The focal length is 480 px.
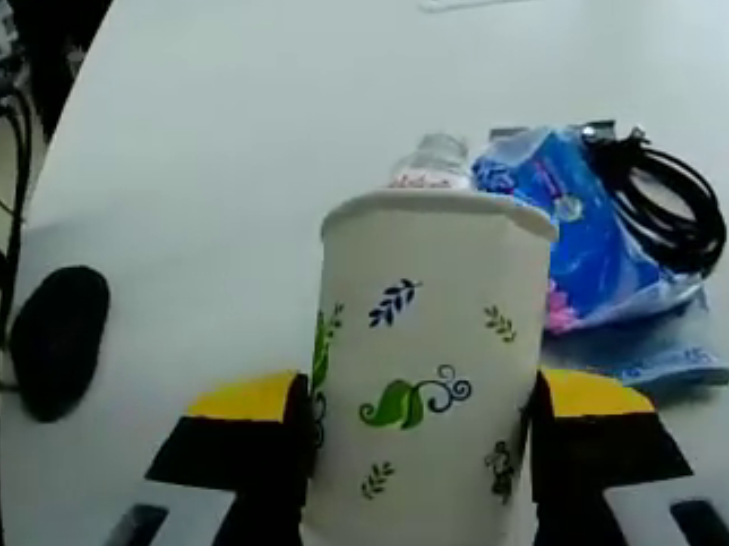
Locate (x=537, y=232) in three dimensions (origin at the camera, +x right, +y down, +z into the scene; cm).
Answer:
(3.8, -0.8, 10.0)

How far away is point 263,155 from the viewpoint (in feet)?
1.186

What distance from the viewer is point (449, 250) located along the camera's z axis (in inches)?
3.68

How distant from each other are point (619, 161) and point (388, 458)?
28.2 centimetres

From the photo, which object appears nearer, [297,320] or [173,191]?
[297,320]

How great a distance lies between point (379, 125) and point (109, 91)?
323mm

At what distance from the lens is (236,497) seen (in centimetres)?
7.5

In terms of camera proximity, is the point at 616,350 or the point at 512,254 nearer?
the point at 512,254

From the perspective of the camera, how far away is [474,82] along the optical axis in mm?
396

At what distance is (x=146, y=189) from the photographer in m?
0.349

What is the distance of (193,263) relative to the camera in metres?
0.301

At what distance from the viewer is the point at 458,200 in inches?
3.70

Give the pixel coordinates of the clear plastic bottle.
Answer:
(431, 166)

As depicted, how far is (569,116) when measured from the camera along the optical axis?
1.168 feet

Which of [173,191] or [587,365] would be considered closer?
[587,365]

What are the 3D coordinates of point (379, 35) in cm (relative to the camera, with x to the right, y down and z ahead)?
(1.2, -25.4, 46.9)

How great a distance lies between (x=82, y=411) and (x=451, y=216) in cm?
25.5

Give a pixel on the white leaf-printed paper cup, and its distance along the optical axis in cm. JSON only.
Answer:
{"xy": [429, 386], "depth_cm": 9.1}

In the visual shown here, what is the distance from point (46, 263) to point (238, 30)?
0.364 m
